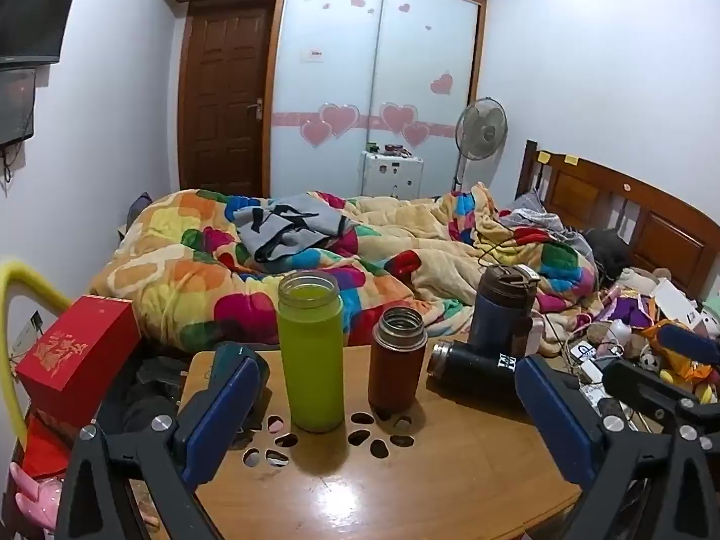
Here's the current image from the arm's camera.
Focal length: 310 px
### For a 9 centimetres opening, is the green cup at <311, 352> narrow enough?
yes

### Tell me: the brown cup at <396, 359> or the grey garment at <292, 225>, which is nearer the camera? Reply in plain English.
That would be the brown cup.

